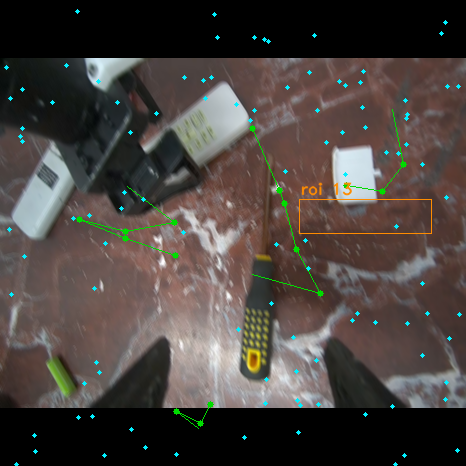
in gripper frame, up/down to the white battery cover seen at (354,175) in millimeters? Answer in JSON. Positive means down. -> {"down_mm": -52}
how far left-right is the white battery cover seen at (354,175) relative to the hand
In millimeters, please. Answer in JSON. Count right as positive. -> {"right_mm": 103}
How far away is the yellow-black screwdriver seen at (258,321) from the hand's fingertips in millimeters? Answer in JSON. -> {"estimate_mm": 70}
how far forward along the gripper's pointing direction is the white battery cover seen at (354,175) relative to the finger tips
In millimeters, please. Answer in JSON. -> {"estimate_mm": 121}
